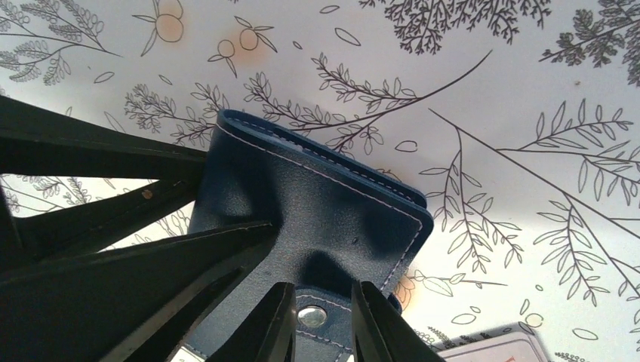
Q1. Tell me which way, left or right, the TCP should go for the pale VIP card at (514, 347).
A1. right

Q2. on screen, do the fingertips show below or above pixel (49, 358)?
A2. above

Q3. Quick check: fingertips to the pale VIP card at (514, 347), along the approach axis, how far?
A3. 0.4 in

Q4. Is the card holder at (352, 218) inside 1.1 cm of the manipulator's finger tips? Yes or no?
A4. no

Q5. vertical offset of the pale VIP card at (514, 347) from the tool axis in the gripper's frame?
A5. down by 1.3 in

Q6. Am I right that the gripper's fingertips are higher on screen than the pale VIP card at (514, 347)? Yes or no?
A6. yes

